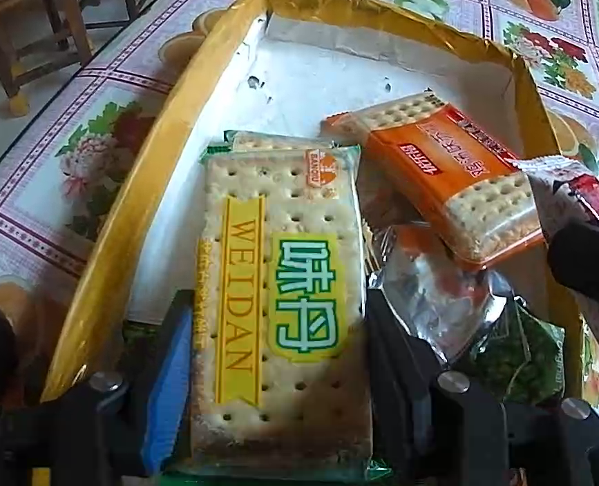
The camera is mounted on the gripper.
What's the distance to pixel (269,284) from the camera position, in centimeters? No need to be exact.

Roughly 11 centimeters

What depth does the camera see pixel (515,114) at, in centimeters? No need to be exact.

Roughly 24 centimeters

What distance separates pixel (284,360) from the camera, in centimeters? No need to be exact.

Roughly 10 centimeters

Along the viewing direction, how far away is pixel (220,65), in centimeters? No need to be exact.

Roughly 21 centimeters

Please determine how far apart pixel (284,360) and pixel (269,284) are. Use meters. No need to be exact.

Roughly 0.02 meters

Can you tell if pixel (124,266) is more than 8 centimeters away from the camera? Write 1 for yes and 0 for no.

1

